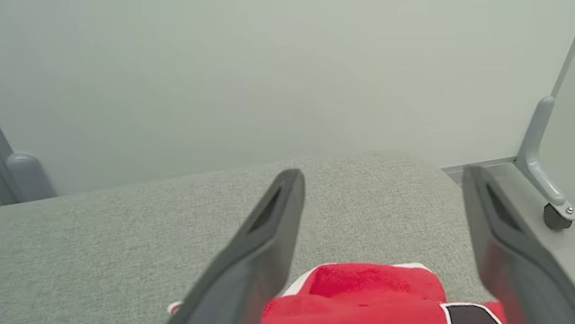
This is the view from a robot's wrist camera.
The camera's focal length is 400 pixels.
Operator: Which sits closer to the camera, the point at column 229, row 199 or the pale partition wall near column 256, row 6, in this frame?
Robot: The point at column 229, row 199.
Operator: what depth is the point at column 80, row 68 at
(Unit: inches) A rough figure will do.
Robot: 23 inches.
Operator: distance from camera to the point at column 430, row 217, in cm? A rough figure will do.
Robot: 35 centimeters.
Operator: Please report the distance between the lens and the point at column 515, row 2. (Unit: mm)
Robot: 642 millimeters.
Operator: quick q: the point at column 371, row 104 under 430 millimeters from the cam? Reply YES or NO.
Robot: NO.
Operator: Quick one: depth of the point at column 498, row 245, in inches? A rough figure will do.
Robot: 3 inches.
